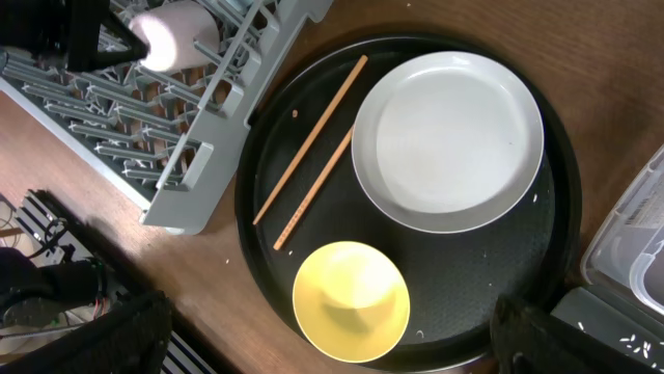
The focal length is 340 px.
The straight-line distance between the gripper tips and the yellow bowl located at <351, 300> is 30.2 centimetres.
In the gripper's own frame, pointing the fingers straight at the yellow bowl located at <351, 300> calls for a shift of 2.4 centimetres right and 20.5 centimetres down.
